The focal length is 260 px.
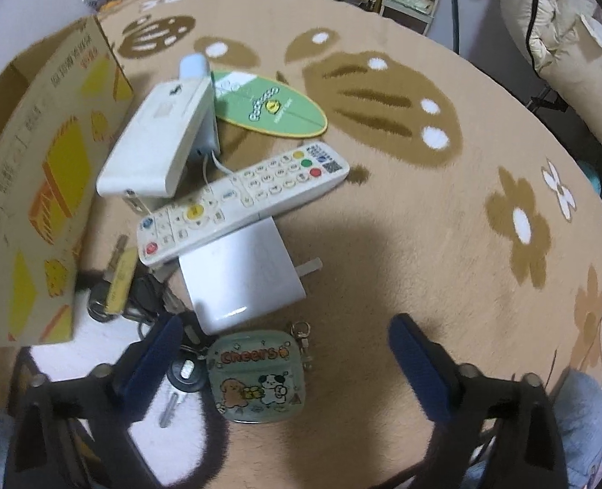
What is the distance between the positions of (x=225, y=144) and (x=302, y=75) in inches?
4.15

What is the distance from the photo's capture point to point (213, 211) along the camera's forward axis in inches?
5.92

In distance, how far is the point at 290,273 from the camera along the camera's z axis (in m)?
0.140

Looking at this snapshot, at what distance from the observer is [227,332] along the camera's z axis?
0.477 ft

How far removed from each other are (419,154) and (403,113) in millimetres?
47

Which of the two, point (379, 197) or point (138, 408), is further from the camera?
point (379, 197)

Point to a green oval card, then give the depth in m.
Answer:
(273, 107), 0.194 m

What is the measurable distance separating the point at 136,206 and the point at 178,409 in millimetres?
142

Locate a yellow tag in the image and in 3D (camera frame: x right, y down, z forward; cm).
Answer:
(119, 286), at (-11.8, 2.8, 14.1)

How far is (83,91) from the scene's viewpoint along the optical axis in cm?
11.4

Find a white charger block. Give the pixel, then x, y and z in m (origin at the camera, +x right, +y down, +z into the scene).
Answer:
(243,278), at (-0.031, 0.018, 0.139)

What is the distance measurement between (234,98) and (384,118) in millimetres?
131

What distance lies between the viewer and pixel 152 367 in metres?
0.075

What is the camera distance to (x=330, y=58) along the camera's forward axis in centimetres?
22.5

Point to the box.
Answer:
[30, 196]

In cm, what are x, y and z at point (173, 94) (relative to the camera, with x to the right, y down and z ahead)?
(-8.8, -10.6, 14.7)

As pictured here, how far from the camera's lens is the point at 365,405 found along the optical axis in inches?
5.65

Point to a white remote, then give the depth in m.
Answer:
(243, 196), 0.155 m

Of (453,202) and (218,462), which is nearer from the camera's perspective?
(218,462)

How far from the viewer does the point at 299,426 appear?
138 millimetres

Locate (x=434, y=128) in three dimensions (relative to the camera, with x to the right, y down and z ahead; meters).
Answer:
(0.126, -0.107, 0.206)

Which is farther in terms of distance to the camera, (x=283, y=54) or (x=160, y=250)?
(x=283, y=54)
